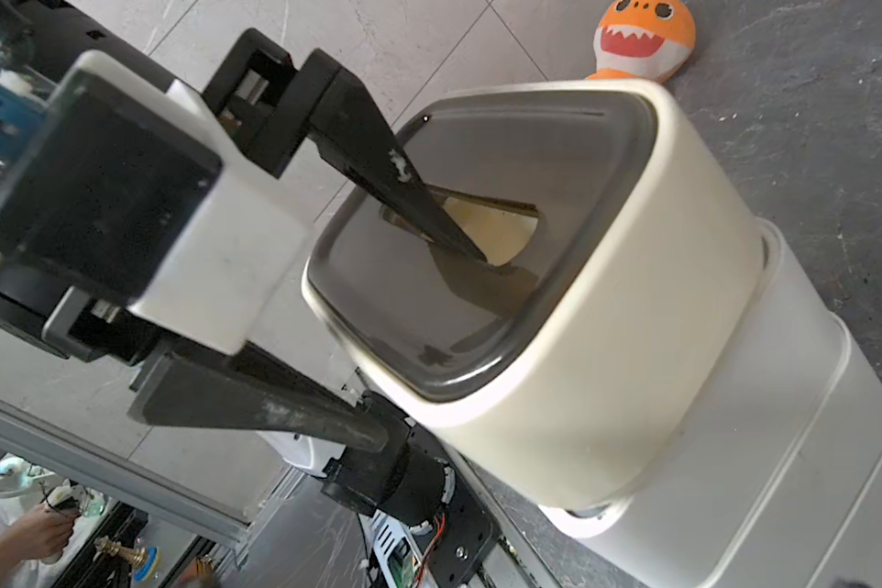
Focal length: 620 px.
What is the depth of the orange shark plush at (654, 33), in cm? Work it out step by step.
Actual span ≈ 11.9 cm
Opposite edges: (596, 29), (695, 37)
Span in pixels = √((695 − 596)² + (37 − 29)²) = 99 px
Depth = focal length × actual span ÷ span in pixels = 620 × 11.9 ÷ 99 = 74.5 cm
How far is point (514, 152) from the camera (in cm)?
21.6
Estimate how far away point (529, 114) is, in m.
0.224
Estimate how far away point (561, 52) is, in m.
0.919
